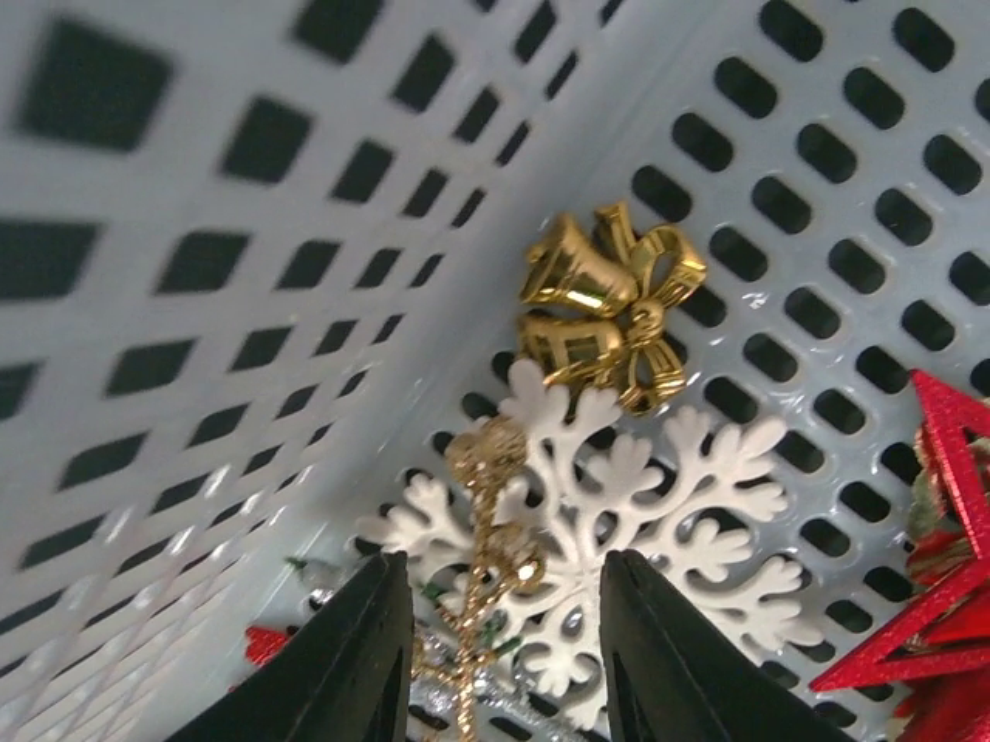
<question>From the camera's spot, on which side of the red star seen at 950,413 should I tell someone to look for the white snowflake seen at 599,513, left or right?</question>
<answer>Left.</answer>
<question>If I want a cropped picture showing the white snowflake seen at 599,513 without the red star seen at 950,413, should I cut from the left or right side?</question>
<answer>Right.</answer>
